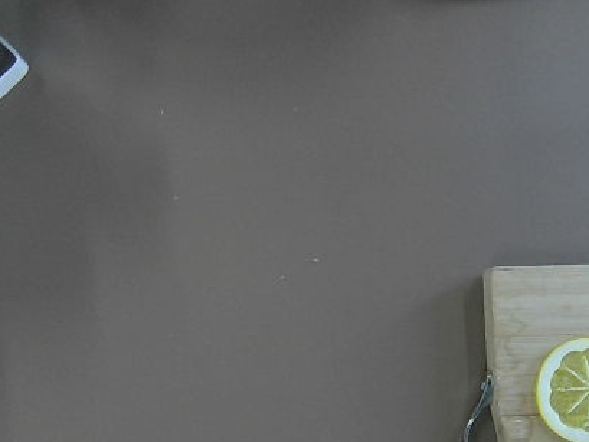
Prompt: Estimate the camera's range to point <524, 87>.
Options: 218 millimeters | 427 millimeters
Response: 427 millimeters

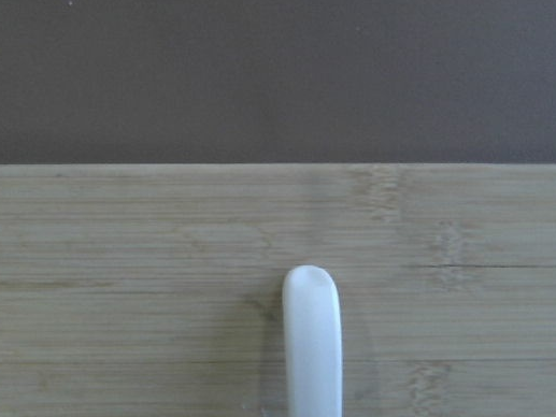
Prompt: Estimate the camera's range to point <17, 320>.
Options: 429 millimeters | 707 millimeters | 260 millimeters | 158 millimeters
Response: 158 millimeters

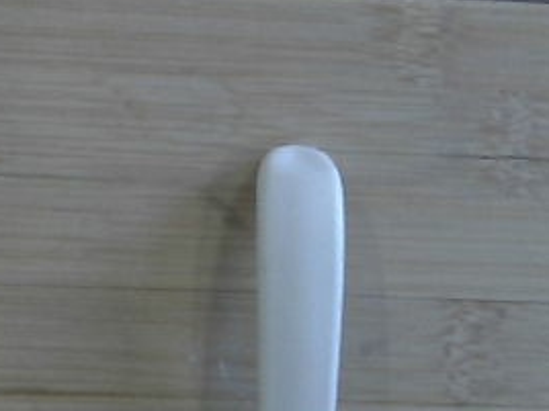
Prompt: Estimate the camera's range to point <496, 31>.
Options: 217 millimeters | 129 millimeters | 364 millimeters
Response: 217 millimeters

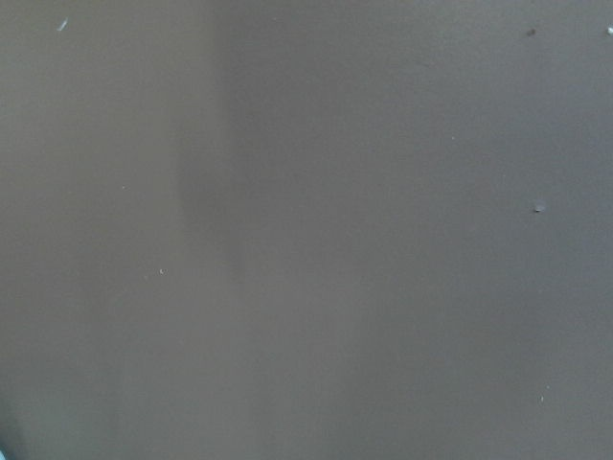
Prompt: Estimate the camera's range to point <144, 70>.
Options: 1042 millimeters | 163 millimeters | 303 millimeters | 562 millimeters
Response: 303 millimeters

